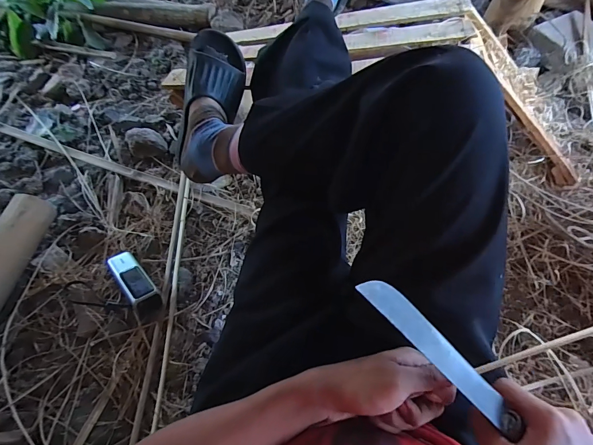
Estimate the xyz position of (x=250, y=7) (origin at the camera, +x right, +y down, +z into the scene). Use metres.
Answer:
(-0.186, -0.865, 1.411)

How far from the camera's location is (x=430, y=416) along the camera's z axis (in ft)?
1.012

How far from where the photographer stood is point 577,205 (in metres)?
0.744

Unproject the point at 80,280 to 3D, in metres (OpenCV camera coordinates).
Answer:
(-0.466, 0.126, 0.756)

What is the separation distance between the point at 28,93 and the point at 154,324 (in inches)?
41.54

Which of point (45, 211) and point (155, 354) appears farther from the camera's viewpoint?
point (45, 211)

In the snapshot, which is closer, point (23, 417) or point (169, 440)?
point (169, 440)

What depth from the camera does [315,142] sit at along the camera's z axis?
398mm

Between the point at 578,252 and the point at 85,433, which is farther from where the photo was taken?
the point at 578,252

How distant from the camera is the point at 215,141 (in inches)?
21.75

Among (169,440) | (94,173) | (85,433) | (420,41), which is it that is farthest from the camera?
(94,173)

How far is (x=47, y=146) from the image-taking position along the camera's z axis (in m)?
0.993

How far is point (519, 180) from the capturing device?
74.4cm

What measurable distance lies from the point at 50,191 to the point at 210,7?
35.03 inches

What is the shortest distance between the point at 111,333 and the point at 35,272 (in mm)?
264

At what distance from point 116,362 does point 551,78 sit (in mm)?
1364

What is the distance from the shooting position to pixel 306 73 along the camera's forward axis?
23.01 inches

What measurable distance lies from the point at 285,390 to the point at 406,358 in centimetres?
11.4

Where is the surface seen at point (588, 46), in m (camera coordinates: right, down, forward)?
(0.841, -0.508, 1.011)

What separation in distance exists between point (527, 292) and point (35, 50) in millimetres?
1817

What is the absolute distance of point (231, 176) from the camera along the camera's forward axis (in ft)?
3.072

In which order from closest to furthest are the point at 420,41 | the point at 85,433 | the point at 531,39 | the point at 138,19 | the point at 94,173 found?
the point at 85,433 < the point at 420,41 < the point at 94,173 < the point at 531,39 < the point at 138,19

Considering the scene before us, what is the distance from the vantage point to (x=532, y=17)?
110.7 centimetres
